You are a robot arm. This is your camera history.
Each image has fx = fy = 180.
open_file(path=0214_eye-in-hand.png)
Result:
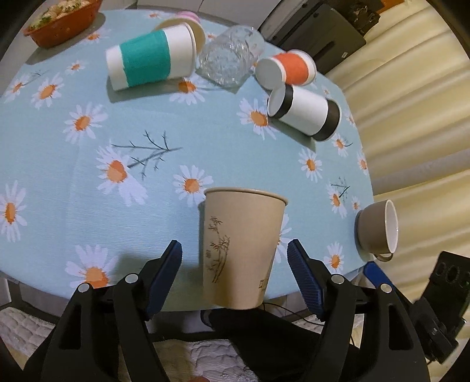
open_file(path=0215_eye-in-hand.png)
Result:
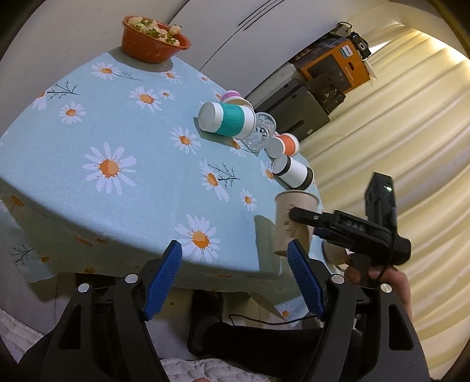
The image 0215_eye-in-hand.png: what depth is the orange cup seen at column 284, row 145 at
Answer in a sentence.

From the look of it, the orange cup seen at column 284, row 145 is 434 millimeters from the camera.

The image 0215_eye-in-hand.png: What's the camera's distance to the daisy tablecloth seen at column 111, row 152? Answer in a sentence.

The picture puts the daisy tablecloth seen at column 111, row 152 at a depth of 168 millimeters.

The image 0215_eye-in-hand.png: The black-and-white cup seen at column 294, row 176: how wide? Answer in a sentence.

Side to side, the width of the black-and-white cup seen at column 294, row 176 is about 60 millimeters.

